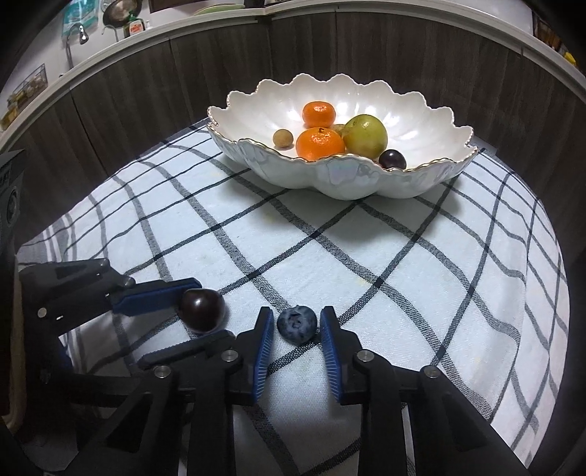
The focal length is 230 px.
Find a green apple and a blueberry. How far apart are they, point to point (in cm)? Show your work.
Green apple: at (365, 137), depth ≈ 18.5 cm
Blueberry: at (296, 323), depth ≈ 11.5 cm
Gap in the image plane ≈ 15.8 cm
Depth gap = 18.5 − 11.5 = 7.0 cm
Total distance = √(gap in the image plane² + depth gap²) = √(15.8² + 7.0²) = 17.3 cm
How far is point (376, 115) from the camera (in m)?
0.272
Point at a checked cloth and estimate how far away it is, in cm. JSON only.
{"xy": [452, 278], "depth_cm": 13.2}
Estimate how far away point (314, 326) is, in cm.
11.5
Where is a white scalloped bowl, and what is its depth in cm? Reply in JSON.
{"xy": [436, 149], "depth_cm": 19.7}
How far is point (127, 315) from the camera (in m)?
0.102
